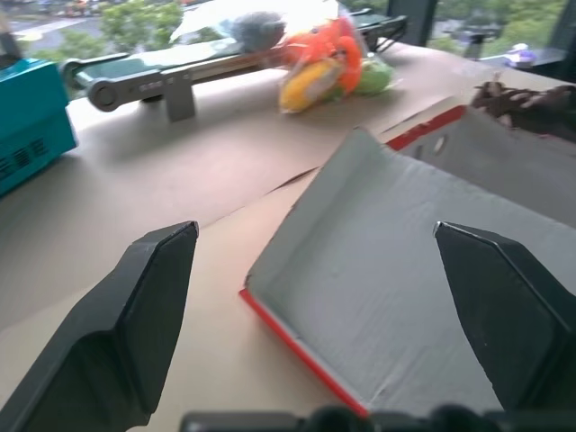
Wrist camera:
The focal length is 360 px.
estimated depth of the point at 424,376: 18.0 cm
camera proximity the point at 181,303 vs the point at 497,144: The point at 181,303
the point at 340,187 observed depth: 25.0 cm
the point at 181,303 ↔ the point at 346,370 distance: 14.4 cm
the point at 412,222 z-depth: 22.3 cm
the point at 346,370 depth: 20.2 cm
